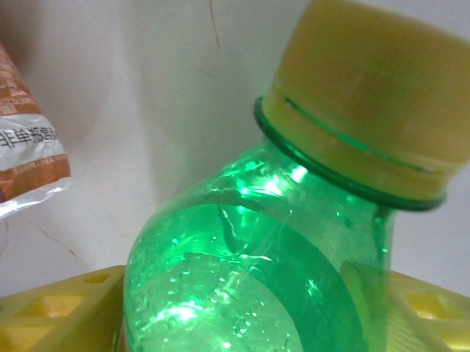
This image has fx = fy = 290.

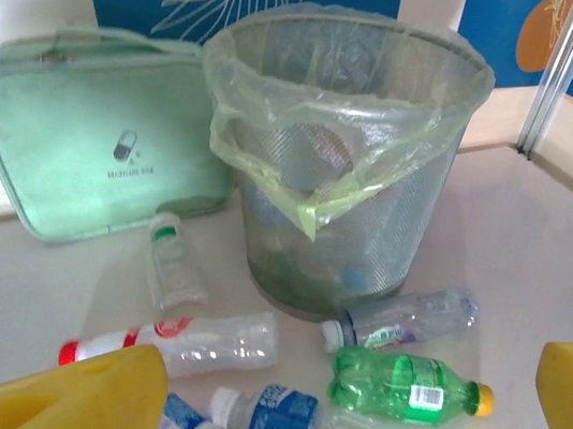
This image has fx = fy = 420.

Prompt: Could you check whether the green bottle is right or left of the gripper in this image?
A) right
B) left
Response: A

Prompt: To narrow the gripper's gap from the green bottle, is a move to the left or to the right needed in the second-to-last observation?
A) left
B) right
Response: B

